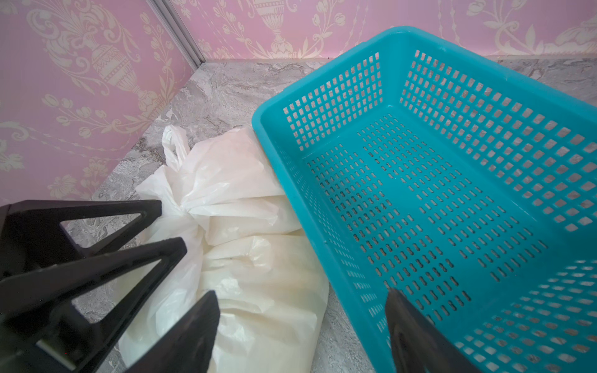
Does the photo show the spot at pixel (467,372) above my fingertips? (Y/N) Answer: N
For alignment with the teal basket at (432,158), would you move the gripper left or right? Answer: right
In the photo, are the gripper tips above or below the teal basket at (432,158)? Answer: below
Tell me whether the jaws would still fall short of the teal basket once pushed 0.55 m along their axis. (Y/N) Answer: N
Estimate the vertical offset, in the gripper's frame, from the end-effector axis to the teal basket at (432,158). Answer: down by 0.021 m
